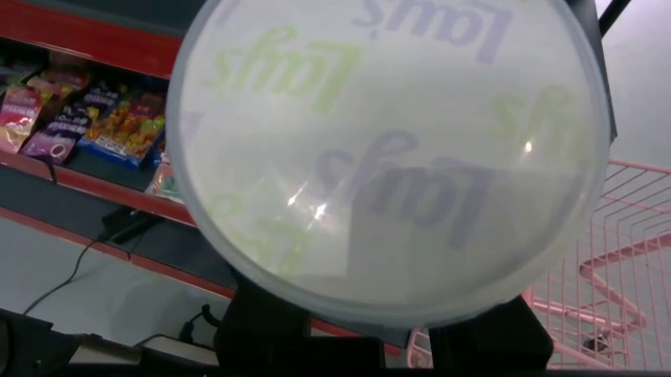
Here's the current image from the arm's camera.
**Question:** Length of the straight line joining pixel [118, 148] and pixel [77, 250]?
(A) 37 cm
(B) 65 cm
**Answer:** B

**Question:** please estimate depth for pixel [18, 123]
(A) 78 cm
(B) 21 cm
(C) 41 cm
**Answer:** A

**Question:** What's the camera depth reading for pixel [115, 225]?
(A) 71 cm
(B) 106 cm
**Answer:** B

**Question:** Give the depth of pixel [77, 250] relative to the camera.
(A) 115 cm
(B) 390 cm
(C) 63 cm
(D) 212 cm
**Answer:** A

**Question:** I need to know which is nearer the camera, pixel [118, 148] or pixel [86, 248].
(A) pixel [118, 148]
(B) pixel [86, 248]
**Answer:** A

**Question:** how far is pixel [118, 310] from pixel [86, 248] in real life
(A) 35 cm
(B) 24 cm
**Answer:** B

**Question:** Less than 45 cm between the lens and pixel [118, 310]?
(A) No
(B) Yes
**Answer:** A

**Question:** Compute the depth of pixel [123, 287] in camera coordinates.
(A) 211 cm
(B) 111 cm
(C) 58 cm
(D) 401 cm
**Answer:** B

